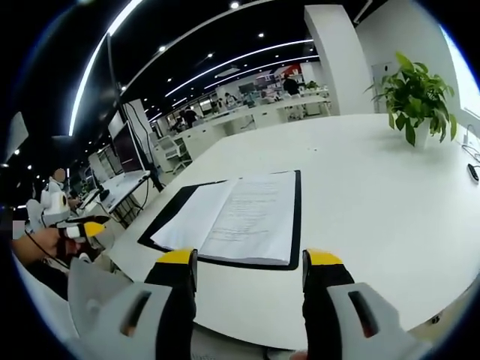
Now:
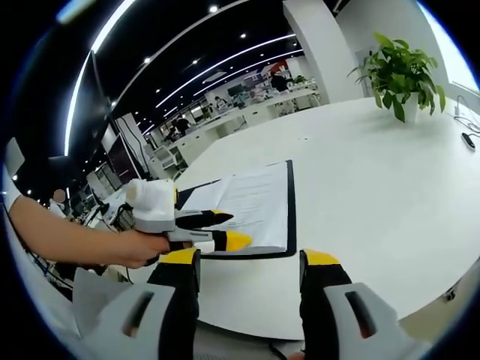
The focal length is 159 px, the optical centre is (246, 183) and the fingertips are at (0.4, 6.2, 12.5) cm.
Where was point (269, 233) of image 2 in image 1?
[273, 244]
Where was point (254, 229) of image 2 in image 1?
[259, 238]
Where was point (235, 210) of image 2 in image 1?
[240, 216]
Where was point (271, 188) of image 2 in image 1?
[278, 198]
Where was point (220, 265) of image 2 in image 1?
[220, 270]
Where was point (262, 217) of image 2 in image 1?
[267, 227]
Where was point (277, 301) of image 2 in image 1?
[277, 311]
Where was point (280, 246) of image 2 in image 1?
[284, 259]
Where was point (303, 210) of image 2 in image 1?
[309, 219]
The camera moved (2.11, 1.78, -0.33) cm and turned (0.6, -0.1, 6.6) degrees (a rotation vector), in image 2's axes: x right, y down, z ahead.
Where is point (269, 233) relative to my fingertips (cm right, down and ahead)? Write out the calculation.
Match in image 1: (273, 244)
Lens distortion: too large to triangulate
Depth ≈ 26.6 cm
Right of the camera ≈ 4.0 cm
Down from the camera ≈ 8.7 cm
Offset = (right, down, depth) − fingertips = (4.0, 8.7, 26.6) − (0.4, 6.2, 12.5) = (3.6, 2.5, 14.1) cm
Between the fingers? no
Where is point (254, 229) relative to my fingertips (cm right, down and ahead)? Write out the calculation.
Match in image 1: (259, 238)
Lens distortion: small
Corrected for the turn = (259, 238) rotated by (-0.6, 0.1, -6.6) degrees = (266, 238)
Disparity in x = 266 − 254 = 12 px
Pixels from centre = 266 − 246 = 20 px
Depth = (focal length × move right − pixels from centre × move ahead) ÷ disparity = (159 × 2.11 − 20 × (-0.33)) ÷ 12 = (335.49 − (-6.6)) ÷ 12 = 342.09 ÷ 12 = 28.5 cm
Right of the camera ≈ 1.5 cm
Down from the camera ≈ 8.4 cm
Offset = (right, down, depth) − fingertips = (1.5, 8.4, 28.5) − (0.4, 6.2, 12.5) = (1.1, 2.2, 16.0) cm
Between the fingers? no
